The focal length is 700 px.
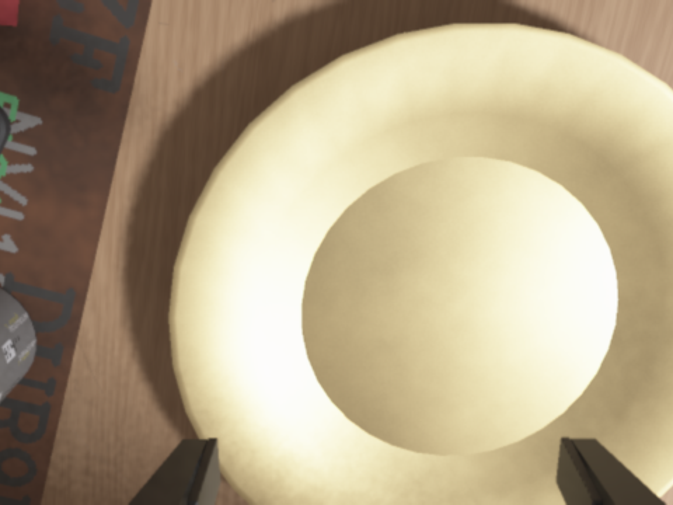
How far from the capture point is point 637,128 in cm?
26.9

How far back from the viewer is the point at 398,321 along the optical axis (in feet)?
0.998

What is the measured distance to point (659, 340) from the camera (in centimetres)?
30.3

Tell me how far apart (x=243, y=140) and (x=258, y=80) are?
0.107 feet

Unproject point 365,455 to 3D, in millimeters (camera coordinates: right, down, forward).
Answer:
(13, 93, 320)

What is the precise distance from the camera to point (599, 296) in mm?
304

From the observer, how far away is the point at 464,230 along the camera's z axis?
29.3 centimetres

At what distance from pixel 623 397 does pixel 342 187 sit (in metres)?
0.160

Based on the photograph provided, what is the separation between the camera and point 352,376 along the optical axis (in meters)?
0.311

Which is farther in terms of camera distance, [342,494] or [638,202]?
[342,494]

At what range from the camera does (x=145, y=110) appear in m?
0.280

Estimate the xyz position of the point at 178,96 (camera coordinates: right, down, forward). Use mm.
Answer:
(-63, -62, 279)

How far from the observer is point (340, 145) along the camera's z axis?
274 millimetres

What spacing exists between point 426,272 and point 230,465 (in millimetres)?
118

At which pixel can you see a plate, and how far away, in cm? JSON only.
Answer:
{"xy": [463, 277], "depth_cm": 29.9}

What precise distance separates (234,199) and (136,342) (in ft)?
0.281

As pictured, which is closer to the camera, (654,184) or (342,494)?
(654,184)

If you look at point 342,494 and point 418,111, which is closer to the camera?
point 418,111
